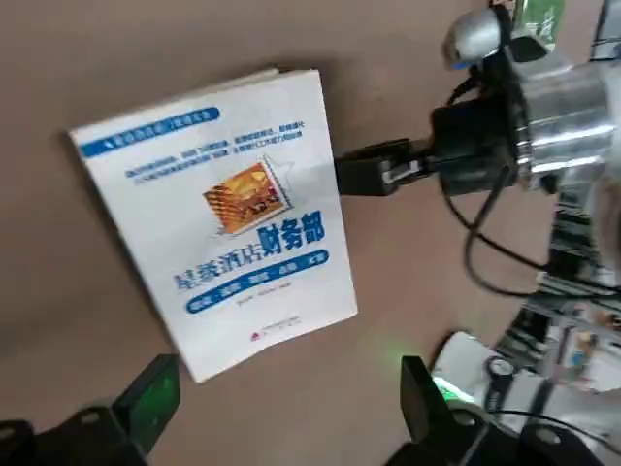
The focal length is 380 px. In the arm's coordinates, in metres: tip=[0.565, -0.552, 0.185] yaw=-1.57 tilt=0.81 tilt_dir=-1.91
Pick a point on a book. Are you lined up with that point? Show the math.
Book: pixel (214, 179)
Spot straight below the gripper: (140, 250)
Offset right in the image ≈ 0.056 m
Offset up in the image ≈ 0.045 m
Image right, in the arm's axes = (cos(yaw), sin(yaw)) = (cos(-1.57), sin(-1.57)) = (0.001, -1.000)
Image up, in the arm's axes = (-sin(yaw), cos(yaw)) = (1.000, 0.001)
Move = offset right × image right + offset up × image up = 0.056 × (0.001, -1.000) + 0.045 × (1.000, 0.001) = (0.045, -0.056) m
Target = tip + move = (0.565, -0.552) + (0.045, -0.056) = (0.610, -0.608) m
Length of the move = √(0.045² + (-0.056)²) = 0.072 m
Lined up (within 0.02 m)? 0.072 ≥ 0.02, so no
